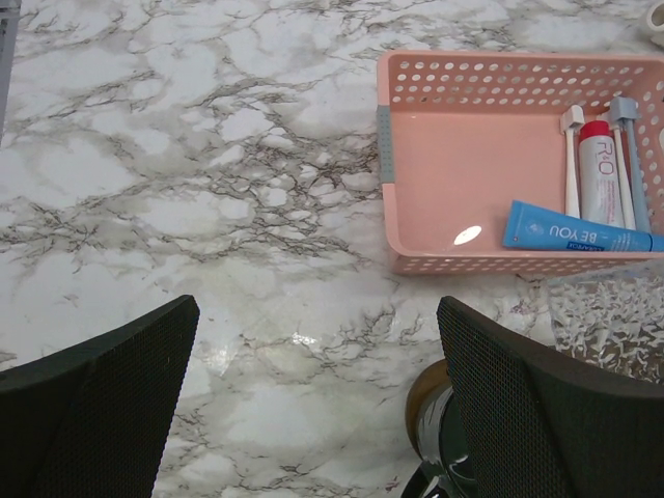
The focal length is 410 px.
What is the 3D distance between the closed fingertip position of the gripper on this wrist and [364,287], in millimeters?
252

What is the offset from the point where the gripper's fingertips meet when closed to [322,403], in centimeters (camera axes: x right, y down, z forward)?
(-0.5, 11.5, 21.4)

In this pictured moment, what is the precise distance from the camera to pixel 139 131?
0.45m

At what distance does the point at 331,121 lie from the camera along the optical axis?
1.507ft

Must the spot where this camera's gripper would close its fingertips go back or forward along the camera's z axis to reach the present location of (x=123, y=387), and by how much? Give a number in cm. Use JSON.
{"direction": "back", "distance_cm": 5.2}

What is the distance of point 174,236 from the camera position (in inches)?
16.13

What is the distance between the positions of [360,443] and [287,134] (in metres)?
0.32

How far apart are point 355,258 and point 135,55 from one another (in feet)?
1.19

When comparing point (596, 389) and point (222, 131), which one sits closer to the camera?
point (596, 389)

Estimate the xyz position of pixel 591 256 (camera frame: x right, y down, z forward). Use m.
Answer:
(0.208, 0.002, 0.327)

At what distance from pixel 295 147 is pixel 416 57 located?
153mm

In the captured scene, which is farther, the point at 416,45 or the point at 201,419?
the point at 416,45

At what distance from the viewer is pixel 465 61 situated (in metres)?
0.40

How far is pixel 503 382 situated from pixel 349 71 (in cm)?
46.2

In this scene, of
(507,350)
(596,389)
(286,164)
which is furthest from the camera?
(286,164)

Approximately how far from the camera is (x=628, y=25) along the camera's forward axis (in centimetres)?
52.0

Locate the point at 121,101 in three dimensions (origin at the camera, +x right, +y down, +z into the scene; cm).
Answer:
(-24.4, -17.5, 46.1)

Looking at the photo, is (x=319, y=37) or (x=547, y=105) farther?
(x=319, y=37)

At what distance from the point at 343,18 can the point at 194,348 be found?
0.43m

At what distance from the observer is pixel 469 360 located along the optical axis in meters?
0.12

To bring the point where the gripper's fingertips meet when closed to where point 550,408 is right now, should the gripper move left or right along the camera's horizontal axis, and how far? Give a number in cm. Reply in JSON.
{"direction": "right", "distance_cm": 4.6}

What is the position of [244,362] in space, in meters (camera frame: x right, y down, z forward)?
(-0.084, 0.100, 0.373)

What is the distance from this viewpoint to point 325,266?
405mm

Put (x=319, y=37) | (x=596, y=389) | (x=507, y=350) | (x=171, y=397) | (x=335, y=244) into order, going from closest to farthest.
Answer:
1. (x=596, y=389)
2. (x=507, y=350)
3. (x=171, y=397)
4. (x=335, y=244)
5. (x=319, y=37)

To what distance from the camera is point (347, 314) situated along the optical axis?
389 millimetres

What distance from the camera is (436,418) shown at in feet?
0.87

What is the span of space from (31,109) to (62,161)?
0.08 metres
